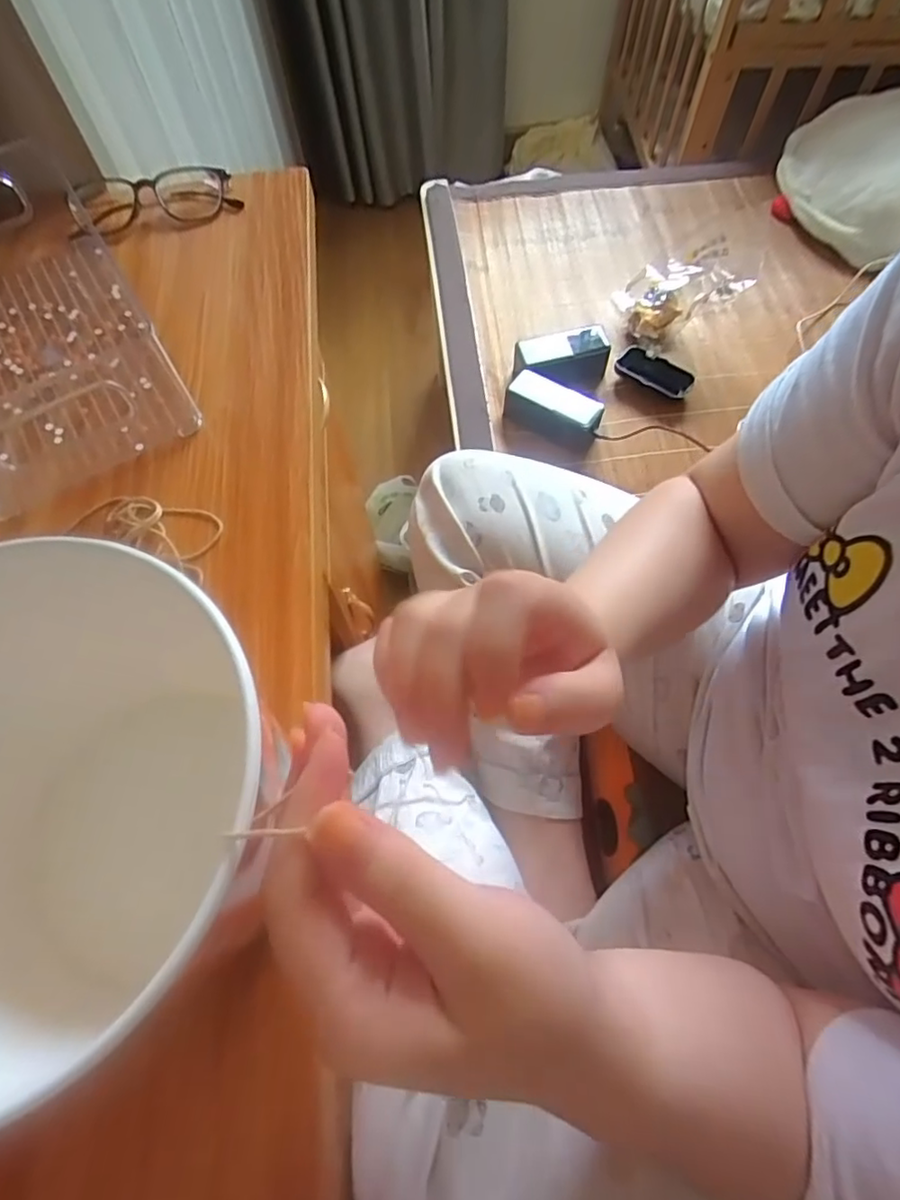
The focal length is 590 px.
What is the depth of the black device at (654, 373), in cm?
83.8
